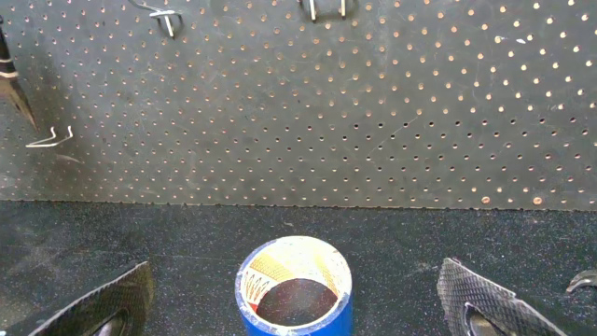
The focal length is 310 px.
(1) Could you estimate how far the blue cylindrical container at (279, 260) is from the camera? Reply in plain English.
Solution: 10.6 inches from the camera.
